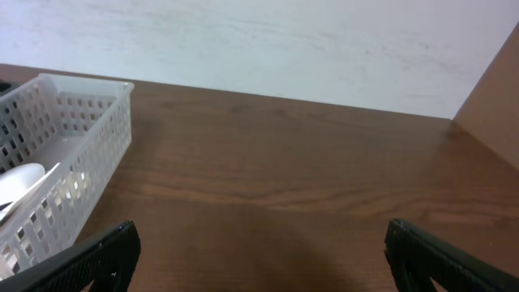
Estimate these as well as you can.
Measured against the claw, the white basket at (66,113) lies left.
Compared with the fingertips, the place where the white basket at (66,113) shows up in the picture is higher.
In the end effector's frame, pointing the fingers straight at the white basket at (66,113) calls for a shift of 0.273 m left and 0.042 m down.
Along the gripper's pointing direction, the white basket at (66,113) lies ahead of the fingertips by 0.282 m.
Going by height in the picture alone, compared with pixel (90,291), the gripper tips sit higher.
